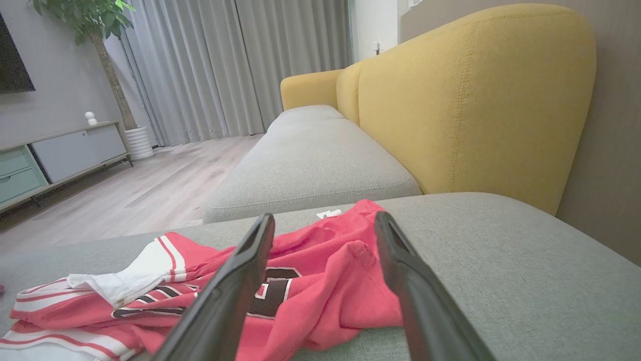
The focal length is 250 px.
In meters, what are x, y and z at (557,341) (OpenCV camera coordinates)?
(0.182, 0.108, 0.179)

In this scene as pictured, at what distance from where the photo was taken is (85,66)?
2521 millimetres

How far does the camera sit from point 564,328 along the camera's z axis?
0.615 feet

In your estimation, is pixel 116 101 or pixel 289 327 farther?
pixel 116 101

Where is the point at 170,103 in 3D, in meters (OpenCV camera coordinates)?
(-2.077, -1.348, 3.368)

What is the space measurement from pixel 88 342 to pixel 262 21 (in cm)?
370.0

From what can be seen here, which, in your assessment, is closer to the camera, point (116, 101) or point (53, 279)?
point (53, 279)

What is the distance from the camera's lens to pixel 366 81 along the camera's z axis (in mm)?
1209

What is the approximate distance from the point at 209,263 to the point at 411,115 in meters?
0.629

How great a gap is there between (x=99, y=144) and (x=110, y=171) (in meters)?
0.434

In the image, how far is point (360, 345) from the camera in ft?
0.636

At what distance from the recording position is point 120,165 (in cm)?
278.6

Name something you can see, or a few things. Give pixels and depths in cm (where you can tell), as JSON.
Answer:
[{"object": "red cloth", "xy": [320, 260]}, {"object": "yellow backrest", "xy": [475, 100], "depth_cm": 46.3}]

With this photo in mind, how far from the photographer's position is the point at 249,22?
3.011m

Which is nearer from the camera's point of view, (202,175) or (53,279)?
(53,279)

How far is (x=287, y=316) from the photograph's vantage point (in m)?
0.180

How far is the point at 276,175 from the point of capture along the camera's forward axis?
649 mm

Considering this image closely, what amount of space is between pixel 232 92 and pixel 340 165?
3.258 metres
